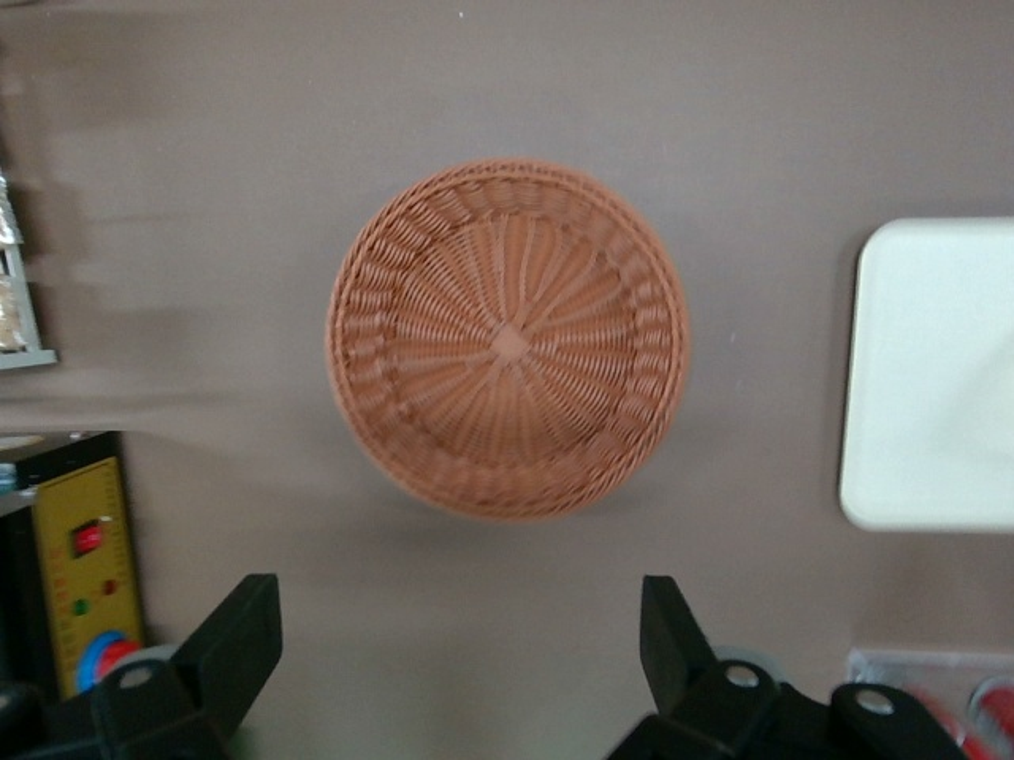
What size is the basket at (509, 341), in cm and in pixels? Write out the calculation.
Physical size ≈ 28.9 cm
Edges: (507, 159), (507, 520)
Size in pixels = 520 − 159 = 361 px
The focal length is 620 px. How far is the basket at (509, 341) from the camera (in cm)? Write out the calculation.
Depth = focal length × physical size ÷ size in pixels = 620 × 28.9 ÷ 361 = 49.6 cm
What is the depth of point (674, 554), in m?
0.571
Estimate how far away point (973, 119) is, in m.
0.499
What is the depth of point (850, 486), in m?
0.548
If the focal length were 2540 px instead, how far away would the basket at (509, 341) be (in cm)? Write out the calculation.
Depth = focal length × physical size ÷ size in pixels = 2540 × 28.9 ÷ 361 = 203.3 cm
